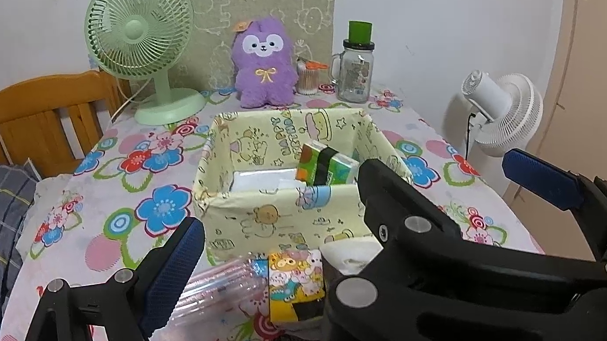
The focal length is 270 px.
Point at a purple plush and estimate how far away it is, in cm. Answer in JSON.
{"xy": [261, 54], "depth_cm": 55.2}
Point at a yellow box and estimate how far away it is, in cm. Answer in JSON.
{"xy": [263, 223], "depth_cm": 22.1}
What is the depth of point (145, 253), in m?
0.252
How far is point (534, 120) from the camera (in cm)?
54.8
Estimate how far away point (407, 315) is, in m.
0.043
